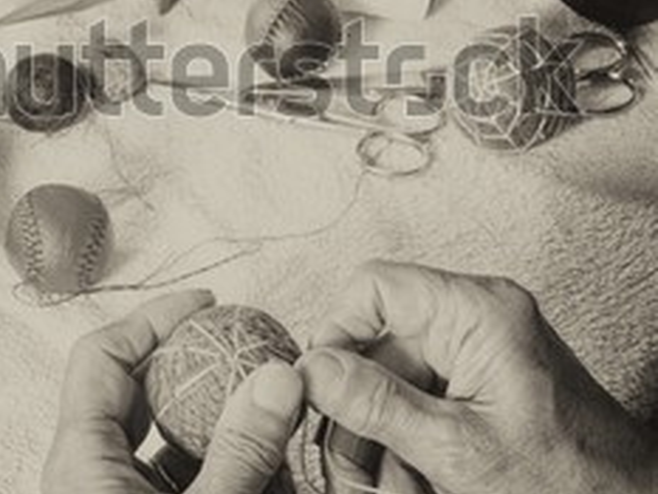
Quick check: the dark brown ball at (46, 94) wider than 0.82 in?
yep
